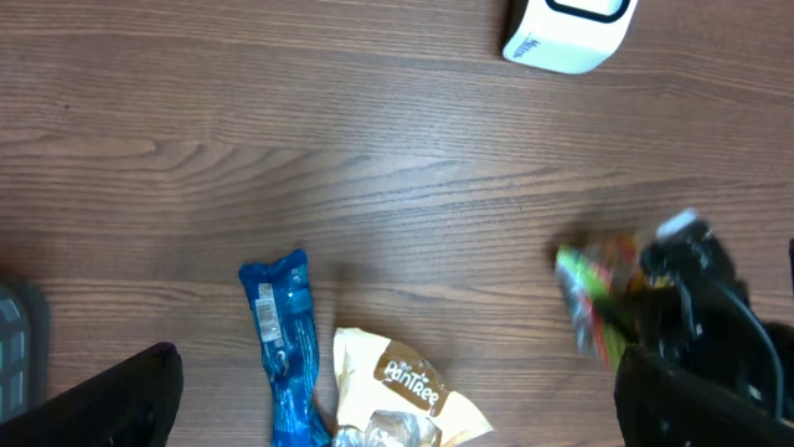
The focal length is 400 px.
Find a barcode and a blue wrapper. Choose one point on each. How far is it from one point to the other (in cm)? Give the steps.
Barcode: pixel (266, 303), depth ≈ 34.2 cm
Blue wrapper: pixel (277, 281), depth ≈ 34.7 cm
Difference in the image plane ≈ 2.0 cm
Depth difference = 34.7 - 34.2 = 0.5 cm
Total distance = √(difference in the image plane² + depth difference²) = √(2.0² + 0.5²) = 2.1 cm
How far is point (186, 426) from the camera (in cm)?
36.9
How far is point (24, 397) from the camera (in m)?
0.319
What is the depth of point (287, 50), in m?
0.358
